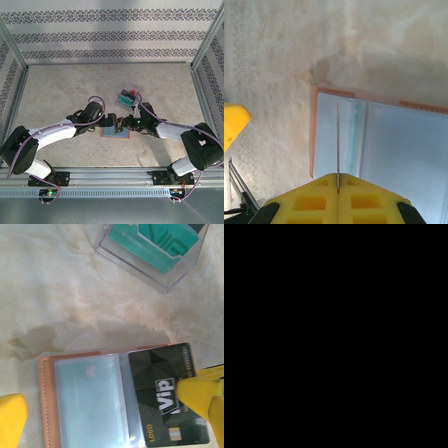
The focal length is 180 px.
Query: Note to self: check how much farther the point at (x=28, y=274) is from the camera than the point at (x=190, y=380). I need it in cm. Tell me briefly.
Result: The difference in camera distance, the point at (x=28, y=274) minus the point at (x=190, y=380), is 2.8 cm.
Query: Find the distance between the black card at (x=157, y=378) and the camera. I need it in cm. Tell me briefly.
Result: The black card at (x=157, y=378) has a depth from the camera of 15.5 cm.
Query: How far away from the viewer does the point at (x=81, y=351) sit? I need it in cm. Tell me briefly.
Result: The point at (x=81, y=351) lies at roughly 18.0 cm from the camera.
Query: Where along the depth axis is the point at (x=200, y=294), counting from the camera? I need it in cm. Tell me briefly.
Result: Seen from the camera, the point at (x=200, y=294) lies at a depth of 27.0 cm.
